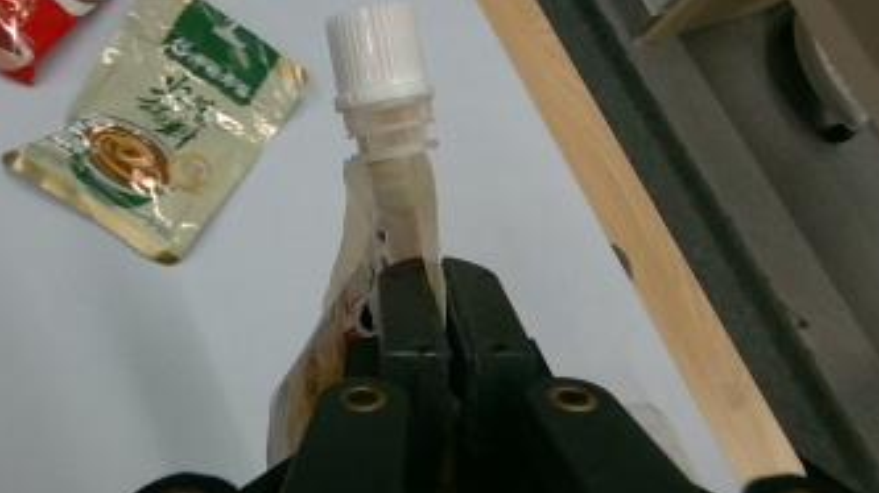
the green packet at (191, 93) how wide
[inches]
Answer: 6.7
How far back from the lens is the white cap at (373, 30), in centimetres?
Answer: 9.6
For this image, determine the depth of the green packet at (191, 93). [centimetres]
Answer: 40.7
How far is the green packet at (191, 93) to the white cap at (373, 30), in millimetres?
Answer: 349
